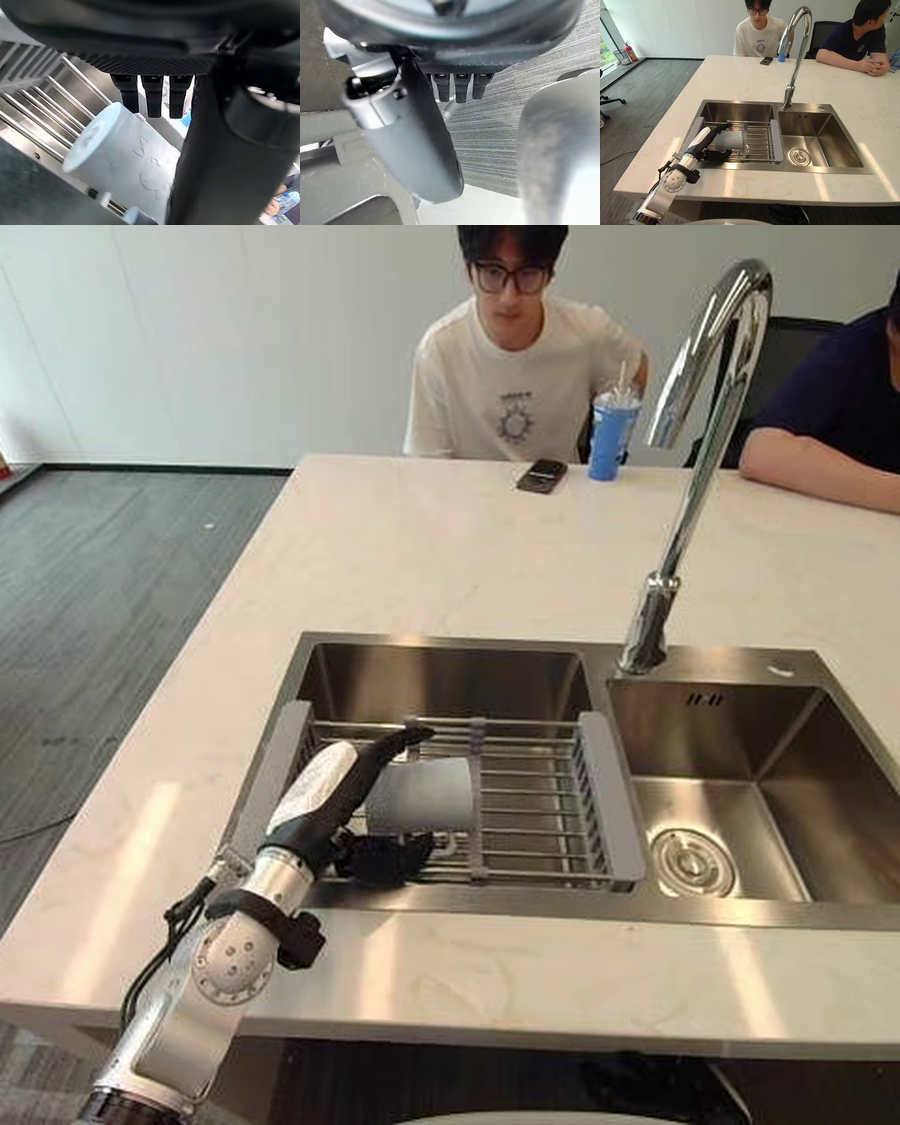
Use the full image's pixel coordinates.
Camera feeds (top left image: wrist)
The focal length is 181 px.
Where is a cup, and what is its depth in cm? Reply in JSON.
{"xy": [117, 156], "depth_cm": 11.4}
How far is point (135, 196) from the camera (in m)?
0.121
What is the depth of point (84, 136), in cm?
13.8
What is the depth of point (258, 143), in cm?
4.9
